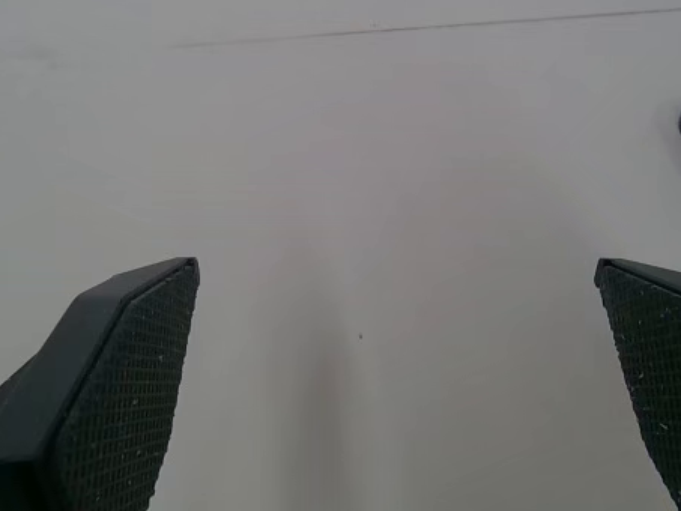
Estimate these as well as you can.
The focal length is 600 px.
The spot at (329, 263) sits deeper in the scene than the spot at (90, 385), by 4.9in.
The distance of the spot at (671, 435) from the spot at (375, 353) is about 3.6in.
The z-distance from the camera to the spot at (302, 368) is 6.5in.
